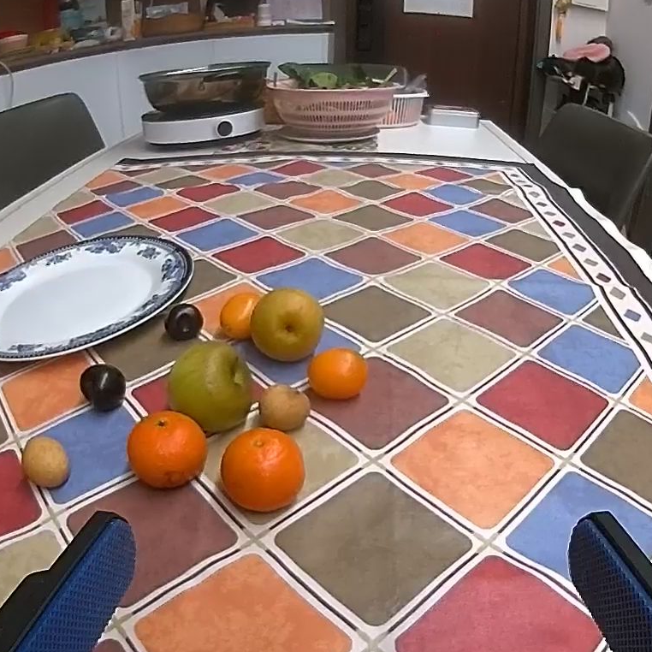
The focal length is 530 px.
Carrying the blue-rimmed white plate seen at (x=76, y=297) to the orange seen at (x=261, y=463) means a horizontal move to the right in the frame.
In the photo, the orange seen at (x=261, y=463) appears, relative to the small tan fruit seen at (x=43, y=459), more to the right.
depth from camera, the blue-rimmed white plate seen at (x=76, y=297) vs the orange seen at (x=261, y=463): farther
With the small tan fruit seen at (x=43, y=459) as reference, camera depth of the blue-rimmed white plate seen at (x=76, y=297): farther.
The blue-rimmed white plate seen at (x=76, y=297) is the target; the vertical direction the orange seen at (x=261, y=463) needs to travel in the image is up.
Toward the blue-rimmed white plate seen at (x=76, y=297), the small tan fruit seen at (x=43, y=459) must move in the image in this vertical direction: up.
